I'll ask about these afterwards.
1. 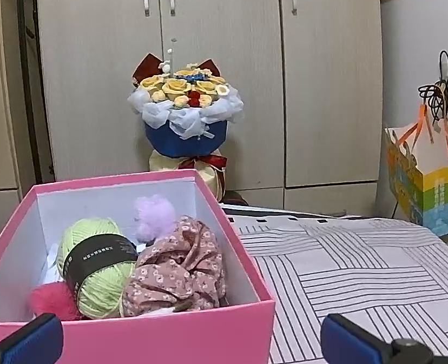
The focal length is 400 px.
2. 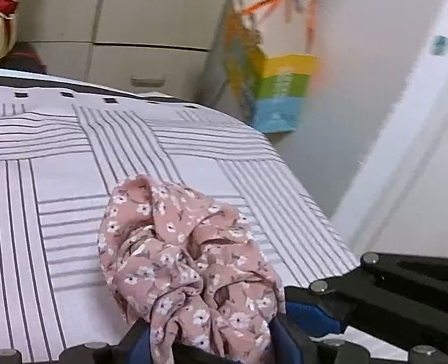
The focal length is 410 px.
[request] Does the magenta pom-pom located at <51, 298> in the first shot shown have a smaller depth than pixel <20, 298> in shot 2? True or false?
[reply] false
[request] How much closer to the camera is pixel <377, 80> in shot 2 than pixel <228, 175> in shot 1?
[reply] 57.7 cm
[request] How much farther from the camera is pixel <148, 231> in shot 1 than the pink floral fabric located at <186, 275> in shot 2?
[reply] 23.3 cm
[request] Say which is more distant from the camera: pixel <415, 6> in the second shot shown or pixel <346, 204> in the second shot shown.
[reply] pixel <346, 204> in the second shot shown
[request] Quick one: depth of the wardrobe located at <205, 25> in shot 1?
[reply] 109.9 cm
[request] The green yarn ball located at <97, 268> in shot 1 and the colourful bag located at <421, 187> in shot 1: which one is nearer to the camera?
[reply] the green yarn ball
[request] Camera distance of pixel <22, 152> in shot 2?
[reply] 32.7 cm
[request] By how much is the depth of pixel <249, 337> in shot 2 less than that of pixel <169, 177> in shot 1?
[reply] 35.1 cm
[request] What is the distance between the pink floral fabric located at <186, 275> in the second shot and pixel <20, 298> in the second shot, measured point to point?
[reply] 14.0 cm
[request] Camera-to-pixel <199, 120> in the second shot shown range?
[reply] 48.6 cm
